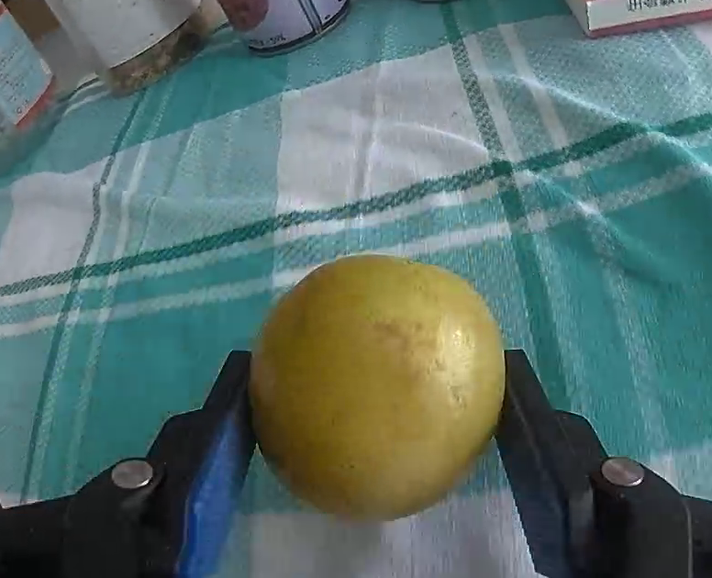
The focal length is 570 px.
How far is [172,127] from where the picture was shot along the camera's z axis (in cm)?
25.8

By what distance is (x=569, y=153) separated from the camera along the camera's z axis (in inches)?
6.46

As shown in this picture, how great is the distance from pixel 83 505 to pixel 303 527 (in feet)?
0.246

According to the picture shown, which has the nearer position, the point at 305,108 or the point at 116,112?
the point at 305,108

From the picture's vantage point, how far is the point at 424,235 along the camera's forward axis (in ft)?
0.554

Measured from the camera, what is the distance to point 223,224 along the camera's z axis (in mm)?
205

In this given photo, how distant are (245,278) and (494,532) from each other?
0.113m

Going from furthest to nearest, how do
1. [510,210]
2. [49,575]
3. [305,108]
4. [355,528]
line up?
[305,108] > [510,210] > [355,528] > [49,575]

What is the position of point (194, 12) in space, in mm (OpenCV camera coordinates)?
(-94, -155, 285)

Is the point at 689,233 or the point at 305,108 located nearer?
the point at 689,233

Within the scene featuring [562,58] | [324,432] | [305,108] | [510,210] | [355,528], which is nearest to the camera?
[324,432]

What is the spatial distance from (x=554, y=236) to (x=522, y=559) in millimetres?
87

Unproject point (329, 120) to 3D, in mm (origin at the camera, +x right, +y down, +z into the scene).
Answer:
(-11, -66, 215)

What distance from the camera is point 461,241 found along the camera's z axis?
163 millimetres

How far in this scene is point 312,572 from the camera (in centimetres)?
12.7

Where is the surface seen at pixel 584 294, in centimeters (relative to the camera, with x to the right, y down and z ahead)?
(5.9, 0.2, 13.9)

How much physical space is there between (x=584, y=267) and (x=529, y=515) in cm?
8.0

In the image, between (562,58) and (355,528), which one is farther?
(562,58)

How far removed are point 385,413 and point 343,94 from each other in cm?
16.5

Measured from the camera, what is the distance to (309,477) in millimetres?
97

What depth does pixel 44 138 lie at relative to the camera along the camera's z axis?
1.024 feet

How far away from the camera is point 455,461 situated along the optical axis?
95 mm

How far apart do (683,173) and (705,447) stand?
0.262 ft
